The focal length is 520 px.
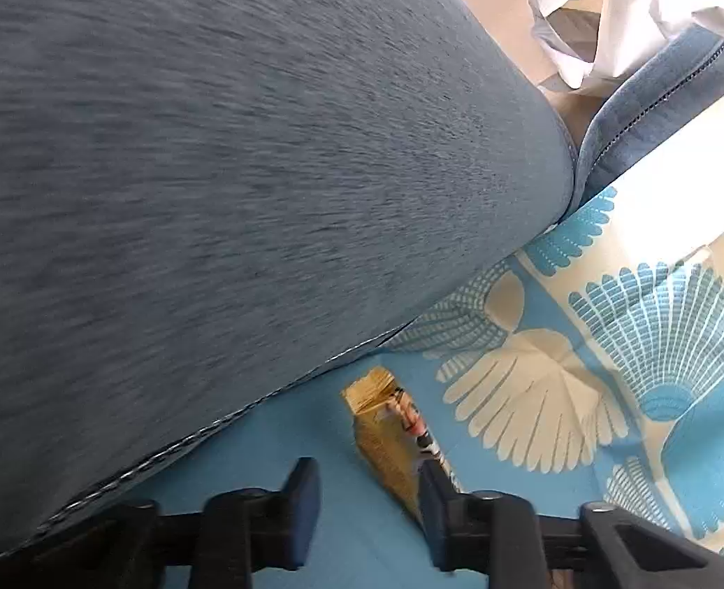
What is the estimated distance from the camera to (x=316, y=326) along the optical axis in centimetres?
11.4

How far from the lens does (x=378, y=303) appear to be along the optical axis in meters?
0.141

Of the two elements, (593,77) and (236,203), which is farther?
(593,77)

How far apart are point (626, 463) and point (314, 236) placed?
389mm

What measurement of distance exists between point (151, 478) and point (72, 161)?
0.156 meters

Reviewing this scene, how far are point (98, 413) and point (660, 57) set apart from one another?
1.709 ft

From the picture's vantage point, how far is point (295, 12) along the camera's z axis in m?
0.067

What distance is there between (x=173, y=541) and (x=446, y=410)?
0.234 m

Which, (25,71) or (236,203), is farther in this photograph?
(236,203)

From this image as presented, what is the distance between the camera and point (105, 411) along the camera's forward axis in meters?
0.062

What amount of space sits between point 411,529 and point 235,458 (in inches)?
3.76

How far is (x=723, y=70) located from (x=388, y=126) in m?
0.494

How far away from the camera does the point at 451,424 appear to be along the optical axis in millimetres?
297

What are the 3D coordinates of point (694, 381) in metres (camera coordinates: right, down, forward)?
(0.276, 0.066, 0.363)

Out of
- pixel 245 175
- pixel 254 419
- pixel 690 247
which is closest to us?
pixel 245 175

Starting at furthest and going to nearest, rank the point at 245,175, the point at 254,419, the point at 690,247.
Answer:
the point at 690,247 → the point at 254,419 → the point at 245,175

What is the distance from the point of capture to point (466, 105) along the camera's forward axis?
0.141 meters

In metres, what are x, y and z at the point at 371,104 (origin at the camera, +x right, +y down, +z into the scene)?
(0.002, -0.034, 0.089)

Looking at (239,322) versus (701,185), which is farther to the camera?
(701,185)

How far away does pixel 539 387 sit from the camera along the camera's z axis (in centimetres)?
33.6

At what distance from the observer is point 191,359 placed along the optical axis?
74mm

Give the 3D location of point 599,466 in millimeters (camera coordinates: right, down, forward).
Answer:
(188, 132, 363)

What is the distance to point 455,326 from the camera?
34.8 centimetres
